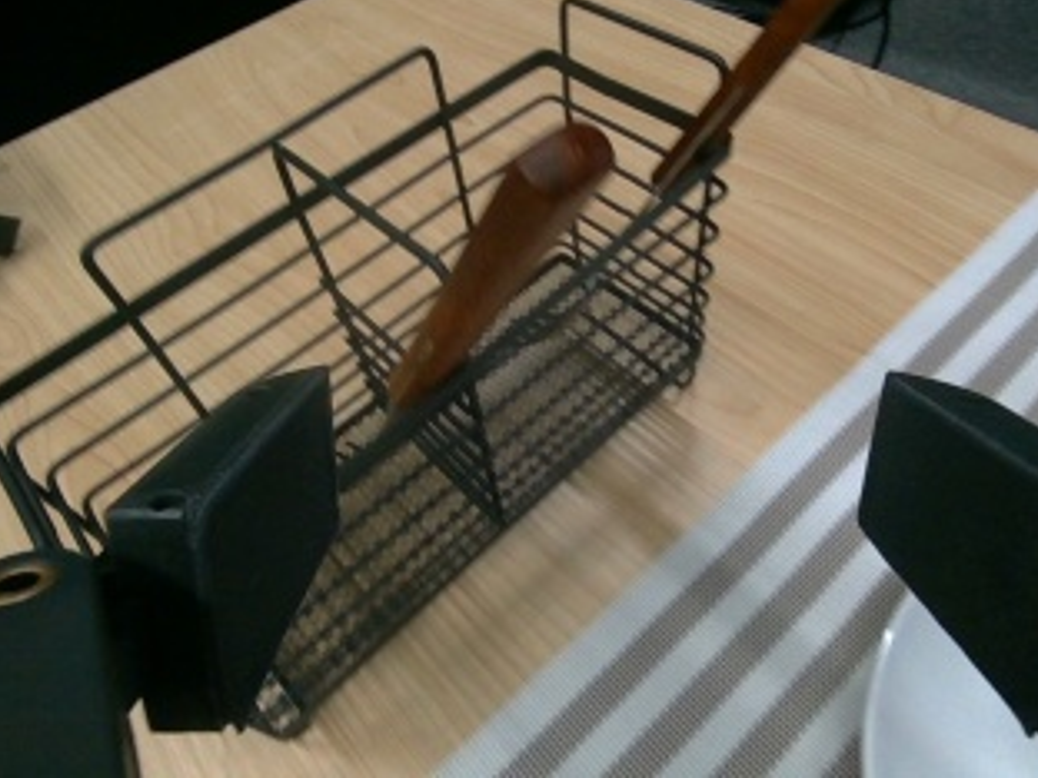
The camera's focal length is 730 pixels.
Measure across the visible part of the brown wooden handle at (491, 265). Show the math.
Real size ≈ 1.2 cm
Opposite edges: (468, 247), (521, 287)
Size in the image = √((521 − 468)² + (287 − 247)²) = 66 px
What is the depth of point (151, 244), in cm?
40.7
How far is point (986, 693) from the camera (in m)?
0.225
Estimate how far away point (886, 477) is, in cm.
9.5
